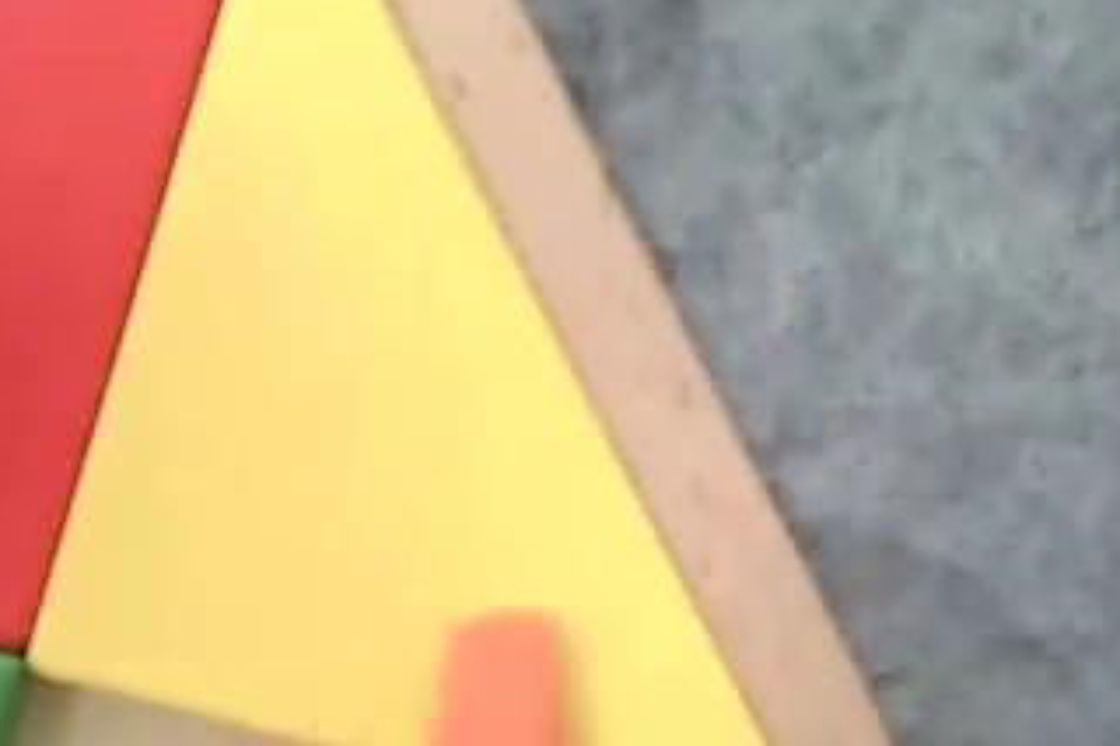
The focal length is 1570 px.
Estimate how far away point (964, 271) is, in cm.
14.5
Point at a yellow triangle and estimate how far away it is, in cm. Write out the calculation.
Location: (351, 362)
Endpoints: (38, 615), (561, 346)
Size in pixels = √((561 - 38)² + (615 - 346)²) = 588 px
Real size ≈ 4.6 cm
Distance from the camera = focal length · real size / size in pixels = 1570 · 4.6 / 588 = 12.3 cm
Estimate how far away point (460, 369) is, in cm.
12.6
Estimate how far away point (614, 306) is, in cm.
12.9
